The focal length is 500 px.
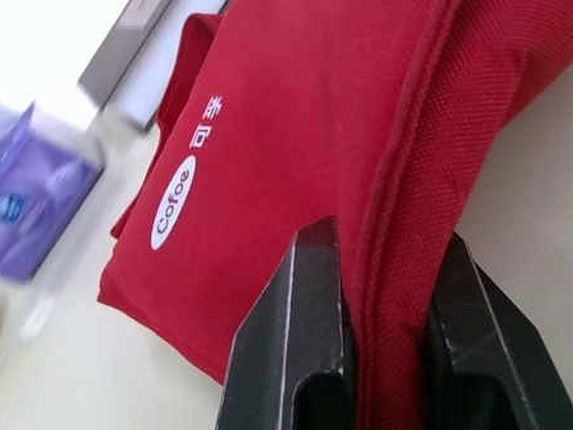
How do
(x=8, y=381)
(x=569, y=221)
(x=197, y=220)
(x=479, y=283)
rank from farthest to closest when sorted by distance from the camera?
(x=8, y=381), (x=197, y=220), (x=569, y=221), (x=479, y=283)

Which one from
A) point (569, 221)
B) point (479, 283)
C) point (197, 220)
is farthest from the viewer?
point (197, 220)

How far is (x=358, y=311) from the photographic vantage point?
0.062m

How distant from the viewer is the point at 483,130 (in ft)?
0.217

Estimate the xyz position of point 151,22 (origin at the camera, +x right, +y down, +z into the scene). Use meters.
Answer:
(-0.096, -0.137, 0.354)

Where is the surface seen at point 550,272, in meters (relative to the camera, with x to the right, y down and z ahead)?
(0.054, 0.012, 0.099)

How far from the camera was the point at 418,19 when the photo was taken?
0.235ft

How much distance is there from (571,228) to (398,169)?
58 mm

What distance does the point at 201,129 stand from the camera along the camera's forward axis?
0.182 metres

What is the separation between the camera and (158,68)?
36.2 cm

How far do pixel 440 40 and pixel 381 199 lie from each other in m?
0.024

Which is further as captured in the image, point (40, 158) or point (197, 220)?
point (40, 158)

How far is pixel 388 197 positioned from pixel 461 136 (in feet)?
0.045

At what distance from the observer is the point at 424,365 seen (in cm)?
6.1

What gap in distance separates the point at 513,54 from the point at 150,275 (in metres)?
0.138

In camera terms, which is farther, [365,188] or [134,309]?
[134,309]

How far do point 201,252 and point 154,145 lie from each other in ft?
0.714

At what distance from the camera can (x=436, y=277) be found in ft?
0.208

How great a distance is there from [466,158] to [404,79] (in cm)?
1.5

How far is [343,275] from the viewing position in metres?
0.066

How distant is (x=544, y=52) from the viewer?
0.072m

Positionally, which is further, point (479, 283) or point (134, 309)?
point (134, 309)

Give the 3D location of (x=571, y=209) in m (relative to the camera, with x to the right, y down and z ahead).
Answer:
(0.060, -0.001, 0.101)
